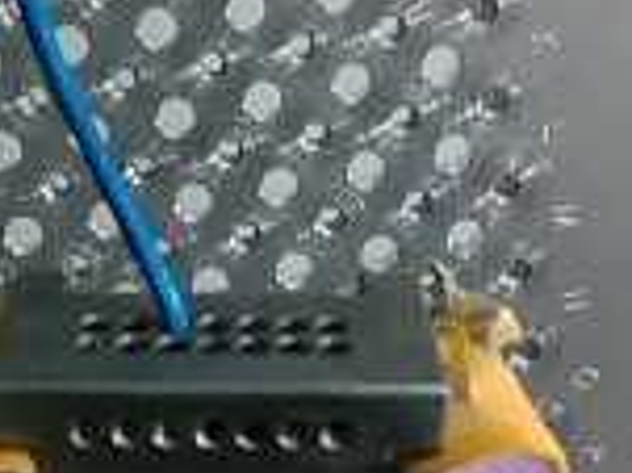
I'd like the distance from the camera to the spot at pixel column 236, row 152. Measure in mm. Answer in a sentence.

The depth of the spot at pixel column 236, row 152 is 313 mm.

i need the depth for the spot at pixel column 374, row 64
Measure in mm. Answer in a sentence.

The depth of the spot at pixel column 374, row 64 is 309 mm.

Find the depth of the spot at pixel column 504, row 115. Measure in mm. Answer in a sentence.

In this image, the depth of the spot at pixel column 504, row 115 is roughly 314 mm.

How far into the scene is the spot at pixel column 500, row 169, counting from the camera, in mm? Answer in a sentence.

The estimated depth of the spot at pixel column 500, row 169 from the camera is 317 mm.

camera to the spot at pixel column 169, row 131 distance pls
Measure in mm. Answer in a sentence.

Relative to the camera, the spot at pixel column 169, row 131 sits at a depth of 308 mm.

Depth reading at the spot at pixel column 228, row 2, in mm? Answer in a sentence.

The estimated depth of the spot at pixel column 228, row 2 from the camera is 302 mm.

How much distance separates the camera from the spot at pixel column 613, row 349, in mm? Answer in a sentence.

The distance from the camera to the spot at pixel column 613, row 349 is 332 mm.

